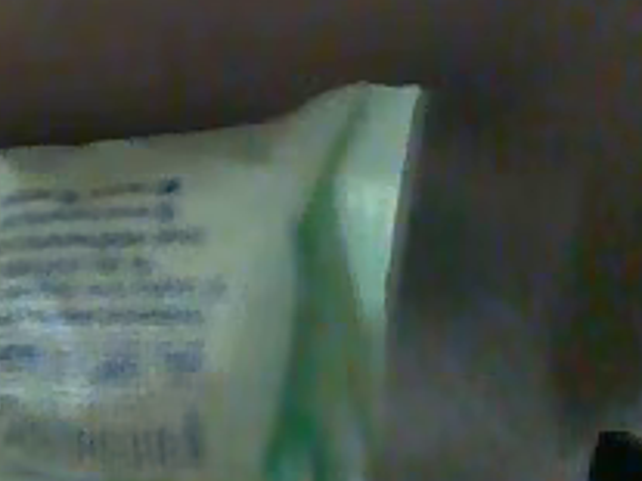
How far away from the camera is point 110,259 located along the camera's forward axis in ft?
0.277

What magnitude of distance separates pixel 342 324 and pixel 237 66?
1.26 inches

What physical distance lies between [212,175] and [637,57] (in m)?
0.046

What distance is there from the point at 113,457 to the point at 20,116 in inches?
1.75

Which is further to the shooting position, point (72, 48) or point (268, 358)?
point (72, 48)

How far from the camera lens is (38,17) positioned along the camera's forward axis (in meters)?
0.109

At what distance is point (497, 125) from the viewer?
0.106 meters

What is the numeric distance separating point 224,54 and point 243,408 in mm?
41

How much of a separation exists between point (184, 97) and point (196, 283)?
0.031m

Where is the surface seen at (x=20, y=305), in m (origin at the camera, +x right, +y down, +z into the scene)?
(-0.026, 0.006, 0.085)

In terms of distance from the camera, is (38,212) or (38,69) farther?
(38,69)

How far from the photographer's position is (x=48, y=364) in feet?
0.279

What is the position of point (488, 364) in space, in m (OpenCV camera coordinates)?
(0.017, 0.013, 0.111)

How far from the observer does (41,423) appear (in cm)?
8.6

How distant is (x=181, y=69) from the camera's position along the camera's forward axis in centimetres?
10.8

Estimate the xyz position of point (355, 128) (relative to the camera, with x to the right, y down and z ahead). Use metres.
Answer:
(0.003, -0.010, 0.090)

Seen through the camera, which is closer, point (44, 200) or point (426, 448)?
point (44, 200)

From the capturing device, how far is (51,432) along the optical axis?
0.282 ft

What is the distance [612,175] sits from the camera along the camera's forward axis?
0.348ft

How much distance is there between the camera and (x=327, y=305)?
9.1 centimetres

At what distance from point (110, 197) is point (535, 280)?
1.85 inches
